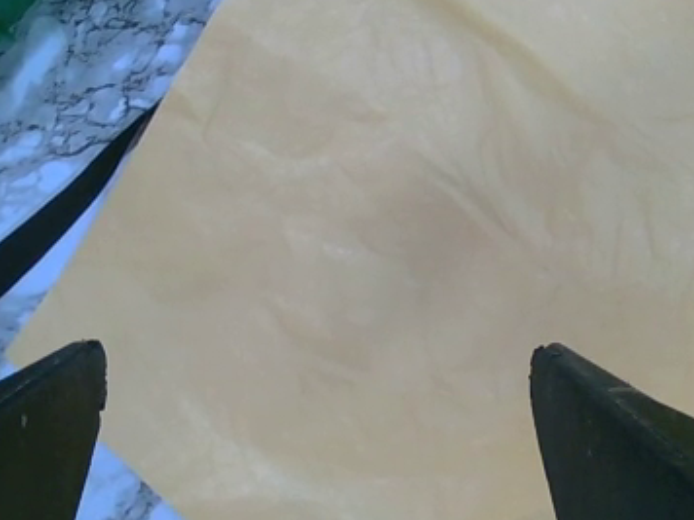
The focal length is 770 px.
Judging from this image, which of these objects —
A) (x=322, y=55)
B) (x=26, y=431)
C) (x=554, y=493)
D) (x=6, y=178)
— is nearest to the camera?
(x=26, y=431)

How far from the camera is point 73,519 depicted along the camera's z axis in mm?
133

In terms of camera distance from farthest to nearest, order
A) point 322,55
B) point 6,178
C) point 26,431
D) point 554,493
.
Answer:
point 6,178
point 322,55
point 554,493
point 26,431

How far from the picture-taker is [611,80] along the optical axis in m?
0.312

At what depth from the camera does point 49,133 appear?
1.124 ft

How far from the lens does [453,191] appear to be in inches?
12.61

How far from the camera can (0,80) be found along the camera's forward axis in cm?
34.3

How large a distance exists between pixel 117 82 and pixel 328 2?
10.0 cm

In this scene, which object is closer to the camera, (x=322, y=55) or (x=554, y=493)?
(x=554, y=493)

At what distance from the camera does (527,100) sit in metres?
0.315

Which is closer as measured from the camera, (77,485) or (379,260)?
(77,485)

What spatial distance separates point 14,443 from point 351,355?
0.226 m

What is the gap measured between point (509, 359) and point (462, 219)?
6.3 cm

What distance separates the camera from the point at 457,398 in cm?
32.6

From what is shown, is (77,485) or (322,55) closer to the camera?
(77,485)

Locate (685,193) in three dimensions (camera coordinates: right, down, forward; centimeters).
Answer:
(14.0, -2.8, 31.6)

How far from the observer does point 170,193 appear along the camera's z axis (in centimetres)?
33.4

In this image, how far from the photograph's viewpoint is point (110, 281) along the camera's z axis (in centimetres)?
34.4

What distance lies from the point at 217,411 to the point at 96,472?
0.069m

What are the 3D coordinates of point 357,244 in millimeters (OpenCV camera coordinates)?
(5, -7, 327)

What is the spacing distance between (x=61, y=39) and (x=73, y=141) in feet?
0.147

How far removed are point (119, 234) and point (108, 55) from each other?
79 millimetres

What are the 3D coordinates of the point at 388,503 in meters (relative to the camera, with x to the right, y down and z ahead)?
(0.018, 0.106, 0.330)
